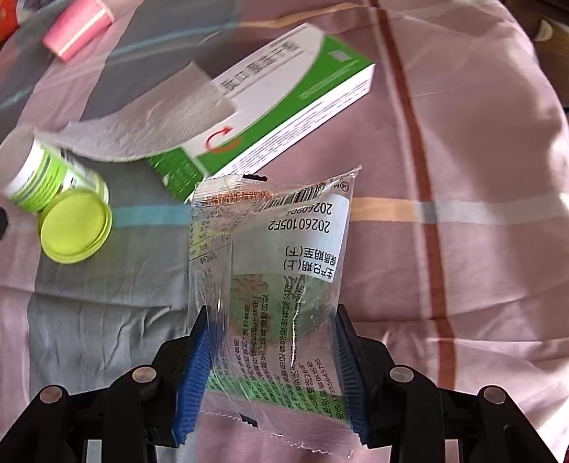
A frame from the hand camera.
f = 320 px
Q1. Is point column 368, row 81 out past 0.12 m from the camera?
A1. yes

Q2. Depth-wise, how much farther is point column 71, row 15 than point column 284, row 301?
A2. around 0.175 m

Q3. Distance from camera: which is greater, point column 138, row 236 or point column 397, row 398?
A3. point column 138, row 236

